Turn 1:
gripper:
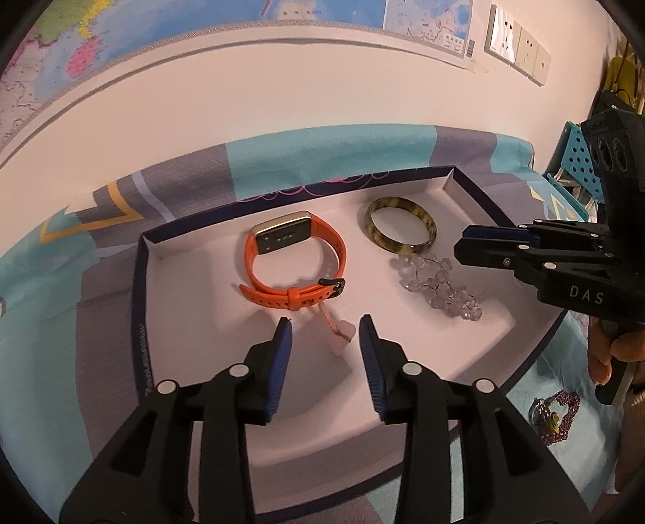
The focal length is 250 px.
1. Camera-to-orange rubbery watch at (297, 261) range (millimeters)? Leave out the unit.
171
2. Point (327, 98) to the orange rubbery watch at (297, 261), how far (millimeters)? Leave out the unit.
166
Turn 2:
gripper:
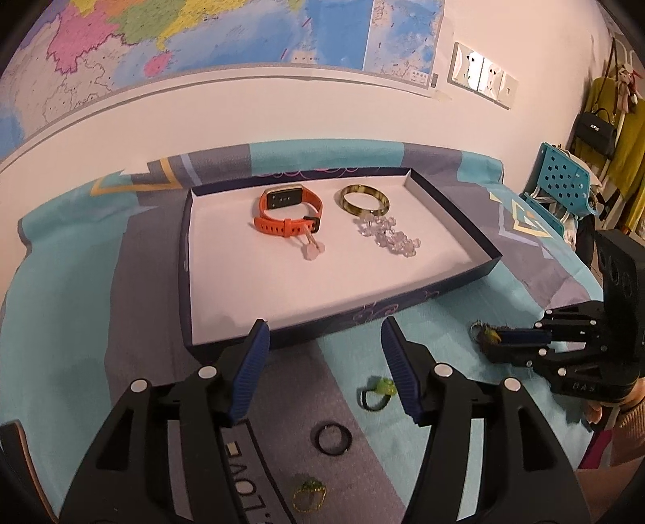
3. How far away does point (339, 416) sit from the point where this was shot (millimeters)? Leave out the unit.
133
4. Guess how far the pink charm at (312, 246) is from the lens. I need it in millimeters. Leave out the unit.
229
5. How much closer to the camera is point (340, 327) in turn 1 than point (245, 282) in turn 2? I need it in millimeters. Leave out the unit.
51
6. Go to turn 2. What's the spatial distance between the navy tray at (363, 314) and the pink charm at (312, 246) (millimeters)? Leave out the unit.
89
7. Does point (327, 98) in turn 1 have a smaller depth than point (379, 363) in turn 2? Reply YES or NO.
NO
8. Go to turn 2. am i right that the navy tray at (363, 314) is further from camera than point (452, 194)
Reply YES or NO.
NO
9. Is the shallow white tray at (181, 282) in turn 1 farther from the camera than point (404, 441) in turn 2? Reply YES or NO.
YES
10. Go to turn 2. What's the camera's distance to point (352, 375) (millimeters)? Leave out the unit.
154
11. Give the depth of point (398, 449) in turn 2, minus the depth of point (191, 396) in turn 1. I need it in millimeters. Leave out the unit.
51
